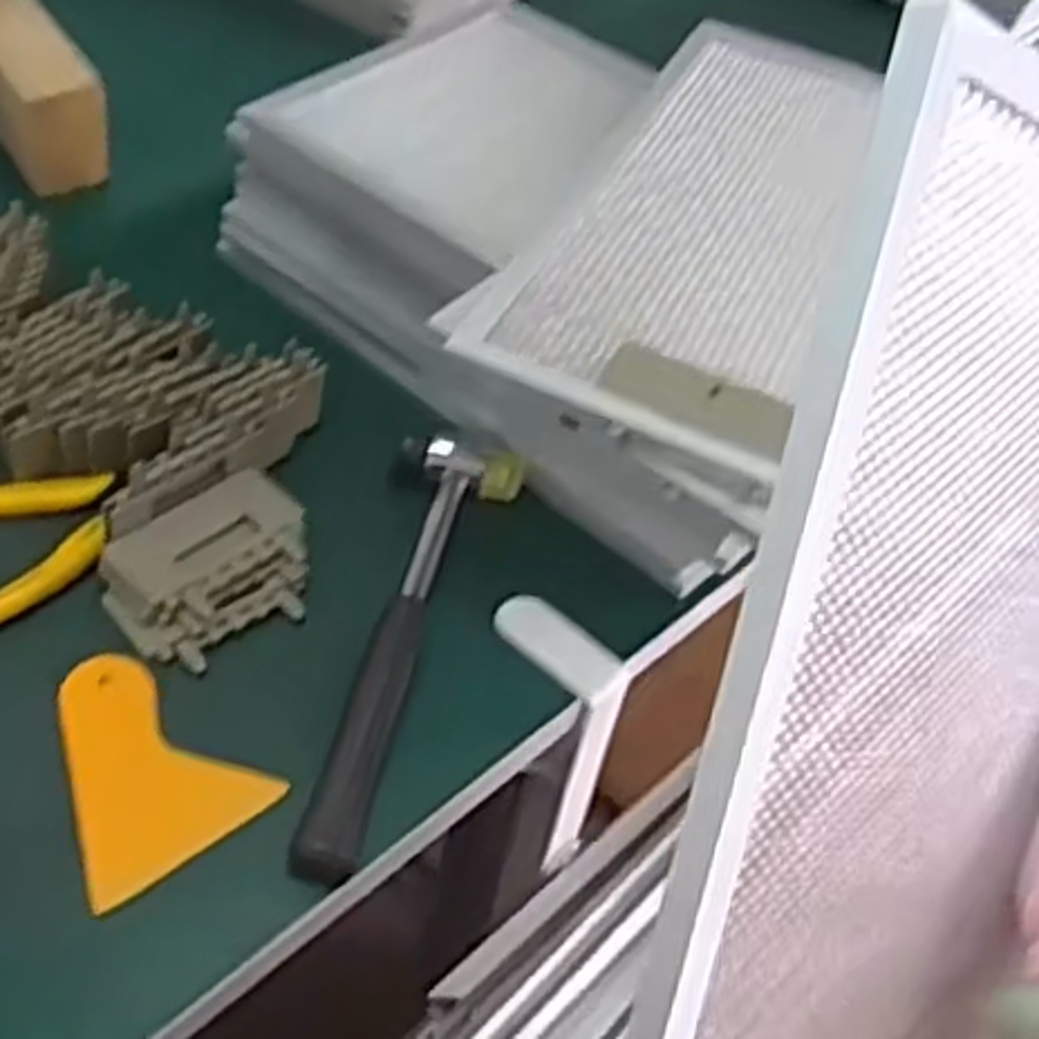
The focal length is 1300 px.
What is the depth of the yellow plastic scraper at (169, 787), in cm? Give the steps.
Opposite edges: (92, 914), (288, 783)
Actual size across the line of sight: about 9.5 cm
Apparent size = sqrt((288 - 92)^2 + (914 - 783)^2) = 236 px
Depth = focal length * actual size / apparent size = 1300 * 9.5 / 236 = 52.3 cm
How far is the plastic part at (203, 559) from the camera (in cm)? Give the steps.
Opposite edges: (107, 613), (304, 510)
Actual size across the line of sight: about 9.9 cm
Apparent size = sqrt((304 - 107)^2 + (613 - 510)^2) = 222 px
Depth = focal length * actual size / apparent size = 1300 * 9.9 / 222 = 58.0 cm
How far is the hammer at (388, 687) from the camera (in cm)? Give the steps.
Opposite edges: (463, 438), (334, 886)
Actual size across the line of sight: about 20.2 cm
Apparent size = sqrt((463 - 334)^2 + (886 - 438)^2) = 466 px
Depth = focal length * actual size / apparent size = 1300 * 20.2 / 466 = 56.4 cm
